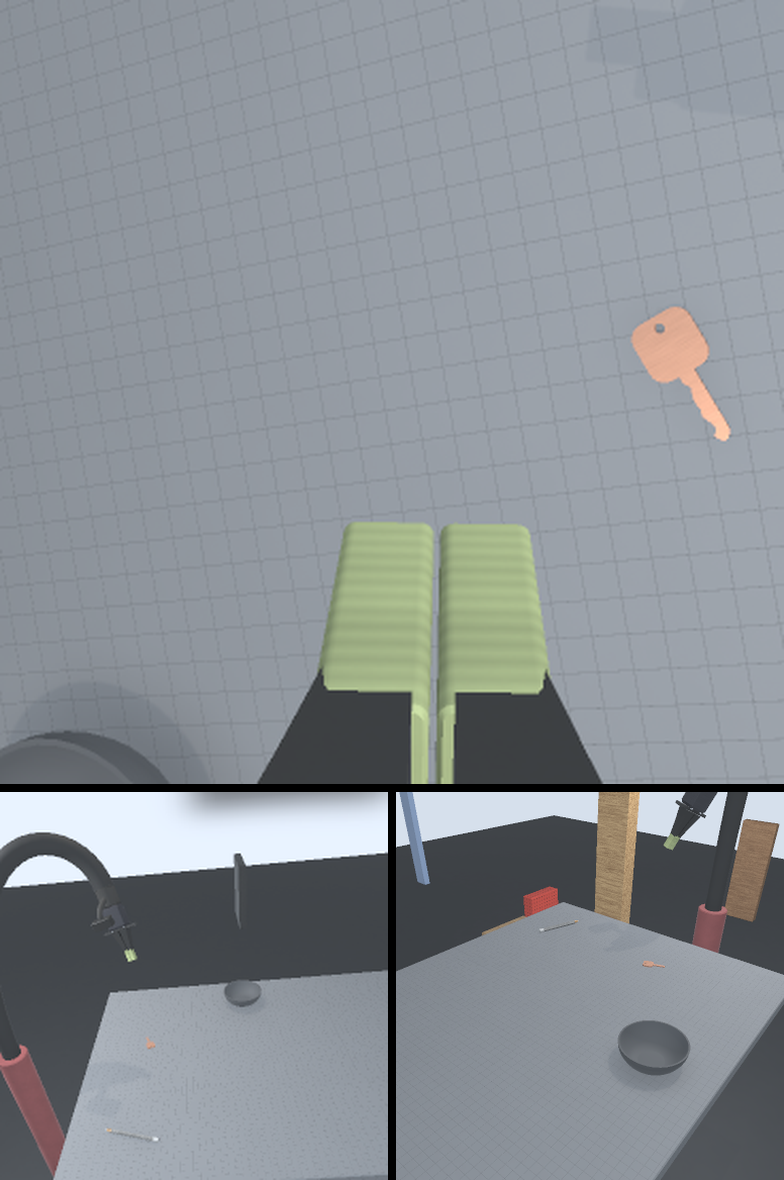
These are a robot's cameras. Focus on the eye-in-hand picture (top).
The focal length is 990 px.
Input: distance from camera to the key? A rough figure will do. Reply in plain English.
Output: 388 mm.
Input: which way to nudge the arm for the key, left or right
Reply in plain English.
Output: I'm going with right.
